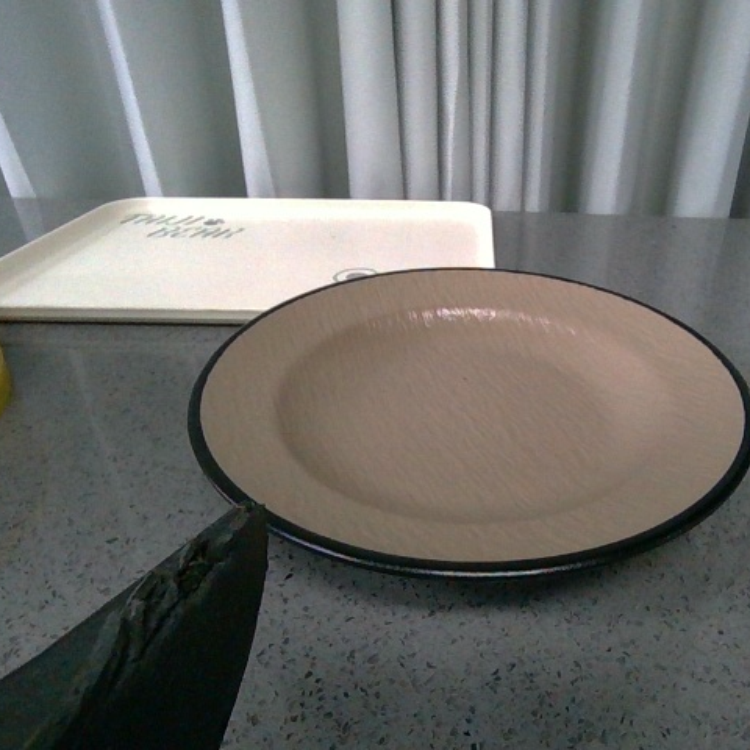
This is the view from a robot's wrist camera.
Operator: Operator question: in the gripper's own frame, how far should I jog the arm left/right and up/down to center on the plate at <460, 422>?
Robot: 6 mm to the left, then 89 mm down
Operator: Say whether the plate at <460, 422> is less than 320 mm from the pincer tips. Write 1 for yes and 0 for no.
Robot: 1
